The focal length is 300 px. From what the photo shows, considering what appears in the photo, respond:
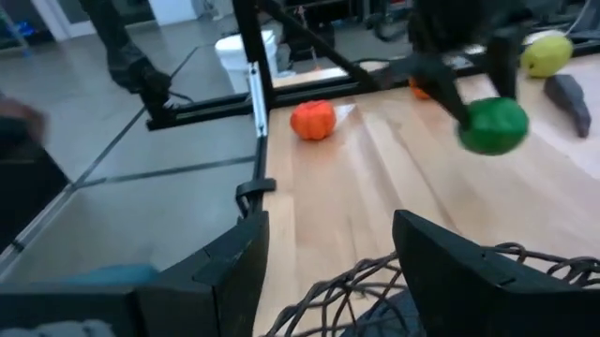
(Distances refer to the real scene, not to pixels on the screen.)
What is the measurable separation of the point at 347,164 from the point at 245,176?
1.44 m

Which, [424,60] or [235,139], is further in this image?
[235,139]

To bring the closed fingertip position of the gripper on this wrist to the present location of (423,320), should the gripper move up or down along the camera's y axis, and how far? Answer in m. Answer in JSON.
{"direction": "down", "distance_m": 0.024}

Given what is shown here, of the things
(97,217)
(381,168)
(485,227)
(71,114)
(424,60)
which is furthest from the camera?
(71,114)

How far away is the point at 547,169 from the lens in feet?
1.27

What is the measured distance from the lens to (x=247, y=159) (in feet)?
6.47

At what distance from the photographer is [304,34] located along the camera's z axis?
56.9cm

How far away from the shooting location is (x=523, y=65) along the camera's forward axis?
57.8 cm

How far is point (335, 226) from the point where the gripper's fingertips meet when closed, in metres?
0.27

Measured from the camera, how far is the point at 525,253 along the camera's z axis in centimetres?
18.3

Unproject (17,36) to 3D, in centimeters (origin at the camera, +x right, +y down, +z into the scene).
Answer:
(-438.0, -207.5, 462.7)

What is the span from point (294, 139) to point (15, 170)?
1964mm

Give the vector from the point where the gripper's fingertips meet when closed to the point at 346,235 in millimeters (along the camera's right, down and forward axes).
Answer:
(43, 59, 249)

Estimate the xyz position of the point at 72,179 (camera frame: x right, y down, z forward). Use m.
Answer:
(-1.629, 0.064, 2.131)

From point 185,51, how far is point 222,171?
2726mm

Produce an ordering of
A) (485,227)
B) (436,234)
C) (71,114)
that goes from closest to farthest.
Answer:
1. (436,234)
2. (485,227)
3. (71,114)

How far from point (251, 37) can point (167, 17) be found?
17.869 ft

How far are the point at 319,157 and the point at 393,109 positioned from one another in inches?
7.49

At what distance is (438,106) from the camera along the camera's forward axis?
550 millimetres

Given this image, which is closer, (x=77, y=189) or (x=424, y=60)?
(x=424, y=60)

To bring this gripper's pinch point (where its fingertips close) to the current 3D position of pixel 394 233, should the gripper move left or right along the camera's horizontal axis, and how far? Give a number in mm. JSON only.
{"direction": "right", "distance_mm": 22}

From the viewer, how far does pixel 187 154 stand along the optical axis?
84.56 inches

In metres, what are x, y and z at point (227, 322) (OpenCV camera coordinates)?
(-0.016, 0.033, 0.065)

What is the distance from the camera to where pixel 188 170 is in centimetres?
198.2

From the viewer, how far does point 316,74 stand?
74.3 cm

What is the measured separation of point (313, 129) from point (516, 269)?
1.487ft

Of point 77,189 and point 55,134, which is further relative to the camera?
point 55,134
